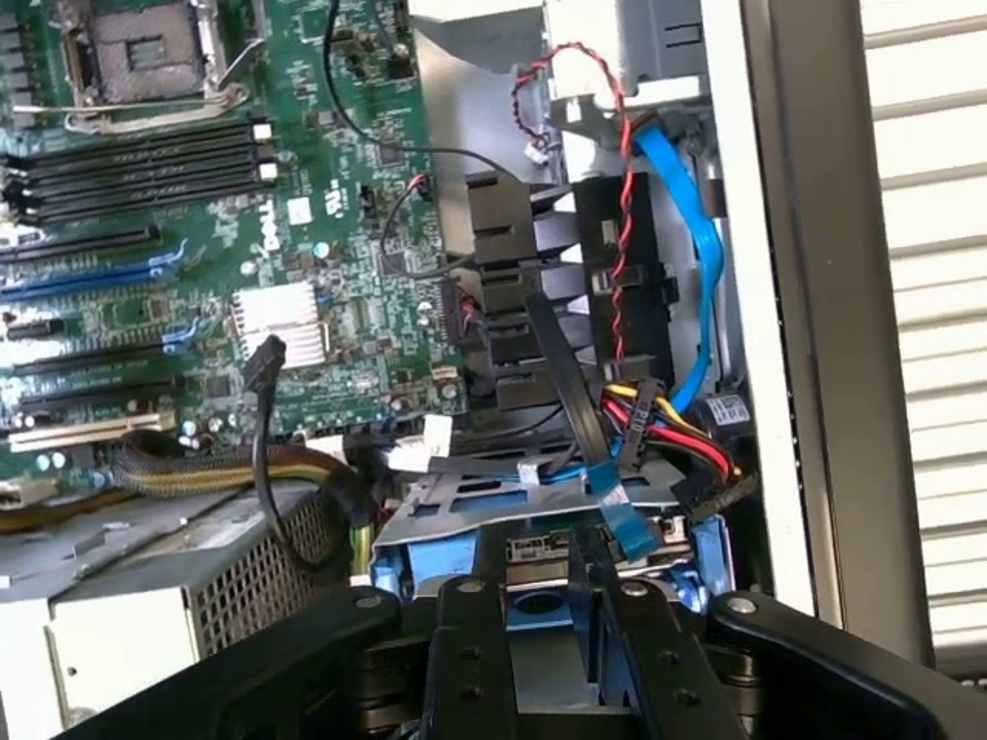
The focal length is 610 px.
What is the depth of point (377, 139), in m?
0.328
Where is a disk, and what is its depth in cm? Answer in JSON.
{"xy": [537, 551], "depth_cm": 20.1}
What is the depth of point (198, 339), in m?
0.338
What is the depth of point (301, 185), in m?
0.331
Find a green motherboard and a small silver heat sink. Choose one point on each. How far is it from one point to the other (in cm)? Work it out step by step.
Green motherboard: pixel (233, 230), depth ≈ 33.4 cm
Small silver heat sink: pixel (279, 322), depth ≈ 32.8 cm
Offset across the image ≈ 5.9 cm
Depth offset = 33.4 - 32.8 = 0.6 cm
Total distance = √(offset across the image² + depth offset²) = √(5.9² + 0.6²) = 5.9 cm
